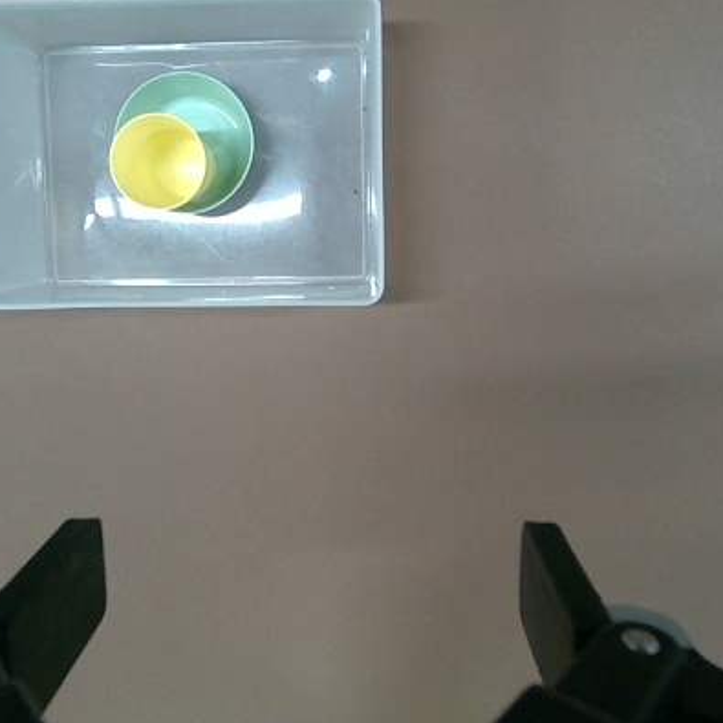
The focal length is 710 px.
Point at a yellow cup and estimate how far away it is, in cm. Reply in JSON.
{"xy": [161, 165], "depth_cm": 57.6}
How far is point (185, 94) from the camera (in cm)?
63.3
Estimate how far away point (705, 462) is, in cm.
65.2
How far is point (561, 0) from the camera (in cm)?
62.3
